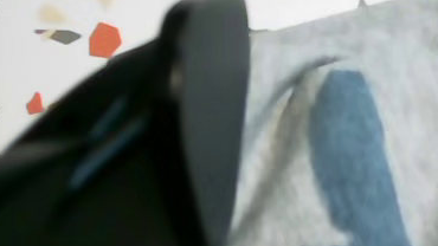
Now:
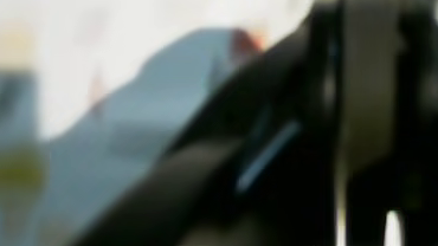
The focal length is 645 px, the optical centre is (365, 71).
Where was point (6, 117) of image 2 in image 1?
out of view
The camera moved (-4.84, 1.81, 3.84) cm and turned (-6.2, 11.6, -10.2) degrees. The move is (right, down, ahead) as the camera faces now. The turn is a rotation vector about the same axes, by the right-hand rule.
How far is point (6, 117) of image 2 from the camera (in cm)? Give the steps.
Same point in image 1: out of view, so can't triangulate
Depth by eye ≈ 15.4 cm
